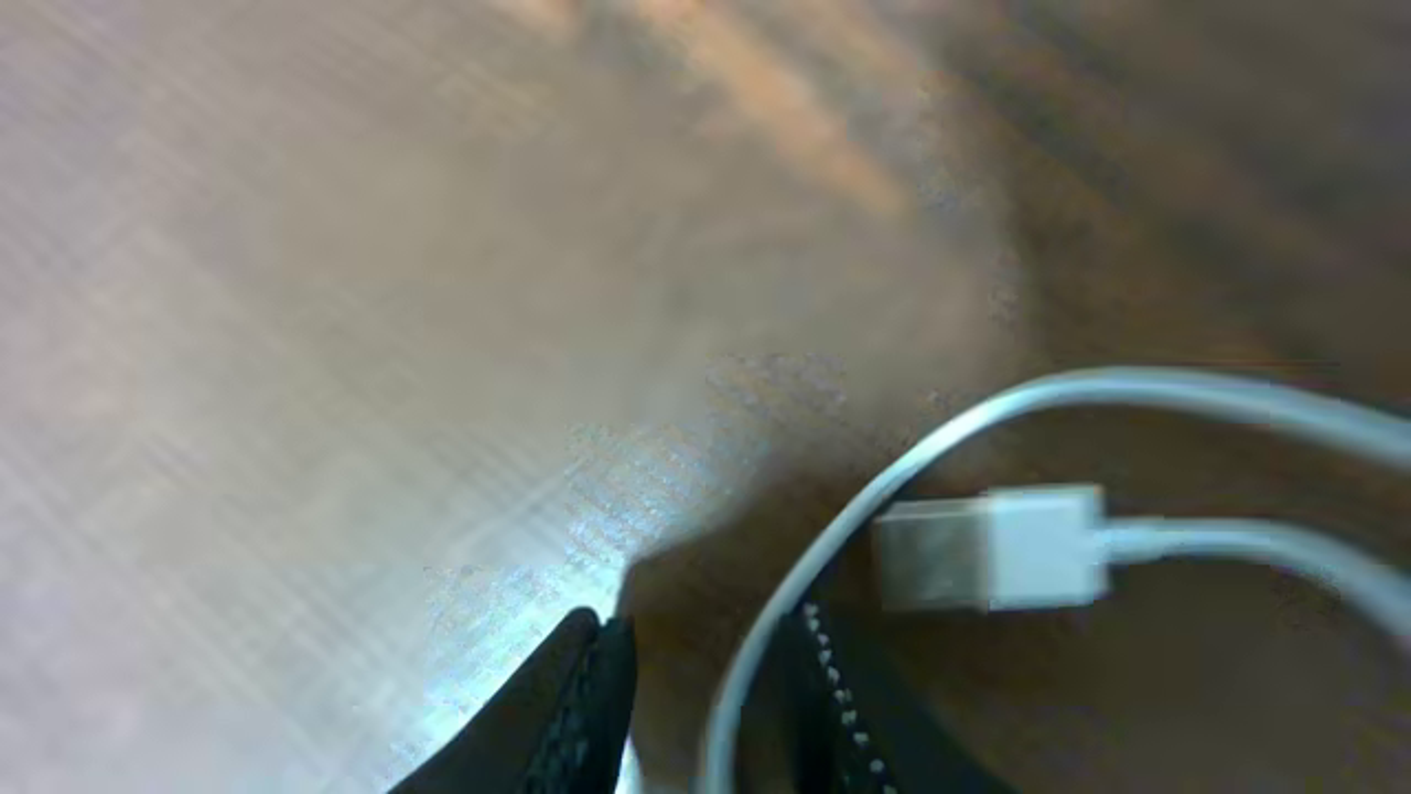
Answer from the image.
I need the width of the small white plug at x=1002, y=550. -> 0.015 m
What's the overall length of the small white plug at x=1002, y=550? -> 0.028 m
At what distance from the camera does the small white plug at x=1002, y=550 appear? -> 0.093 m
